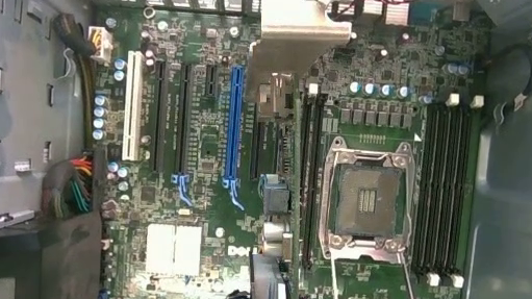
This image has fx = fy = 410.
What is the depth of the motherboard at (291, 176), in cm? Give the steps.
Actual size ≈ 30.2 cm
Edges: (110, 171), (473, 181)
Size in pixels = √((473 - 110)² + (181 - 171)²) = 363 px
Distance = focal length · actual size / size in pixels = 410 · 30.2 / 363 = 34.1 cm
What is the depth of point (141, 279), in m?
0.34
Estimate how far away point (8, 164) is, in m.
0.23
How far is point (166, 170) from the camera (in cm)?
33.9
